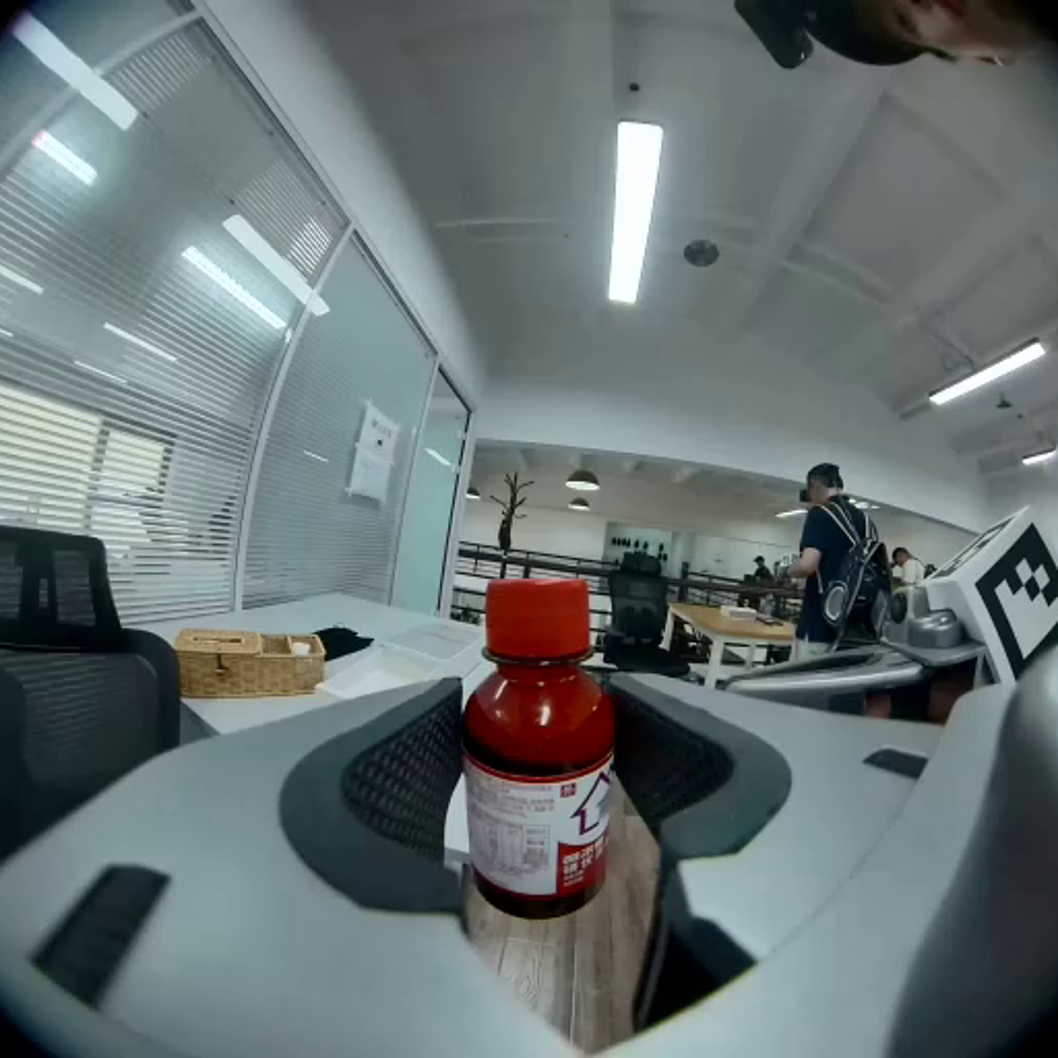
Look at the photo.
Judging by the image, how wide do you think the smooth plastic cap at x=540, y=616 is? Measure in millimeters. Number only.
28
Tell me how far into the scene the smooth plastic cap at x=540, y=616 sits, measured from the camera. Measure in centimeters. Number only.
7.7
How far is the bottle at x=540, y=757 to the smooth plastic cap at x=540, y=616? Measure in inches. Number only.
1.5
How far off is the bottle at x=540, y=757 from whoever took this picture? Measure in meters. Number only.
0.070
